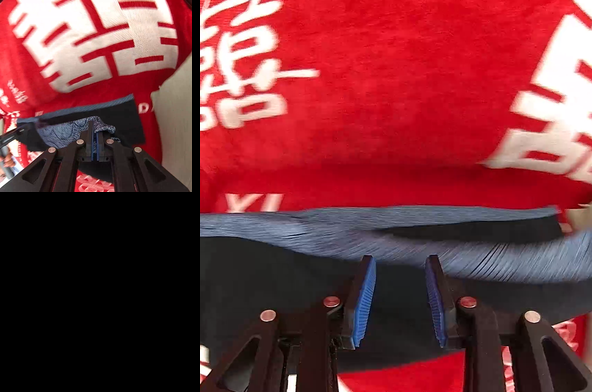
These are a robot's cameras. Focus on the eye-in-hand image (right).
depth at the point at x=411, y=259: 23 centimetres
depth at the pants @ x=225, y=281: 19 centimetres
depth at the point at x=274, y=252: 22 centimetres
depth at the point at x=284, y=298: 20 centimetres
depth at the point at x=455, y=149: 20 centimetres
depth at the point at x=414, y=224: 25 centimetres
